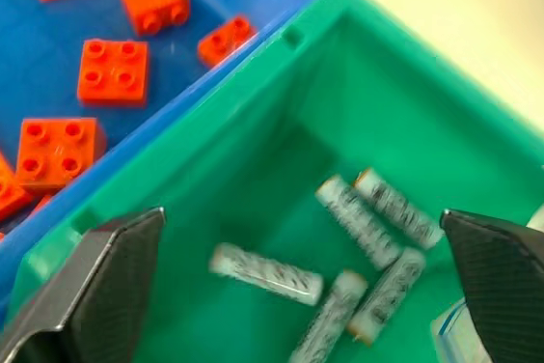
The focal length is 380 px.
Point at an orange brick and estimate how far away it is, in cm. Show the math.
Position in the image: (114, 66)
Endpoints: (80, 72), (147, 74)
Size in pixels = sqrt((147 - 80)**2 + (74 - 72)**2) = 67 px
Real size ~ 3.3 cm
Distance = focal length * real size / size in pixels = 380 * 3.3 / 67 = 18.7 cm
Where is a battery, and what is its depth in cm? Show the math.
Position in the image: (290, 282)
Endpoints: (213, 255), (320, 292)
Size in pixels = sqrt((320 - 213)**2 + (292 - 255)**2) = 113 px
Real size ~ 5.3 cm
Distance = focal length * real size / size in pixels = 380 * 5.3 / 113 = 17.8 cm
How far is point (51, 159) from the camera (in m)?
0.166
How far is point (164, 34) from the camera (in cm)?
21.2
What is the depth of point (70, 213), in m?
0.105
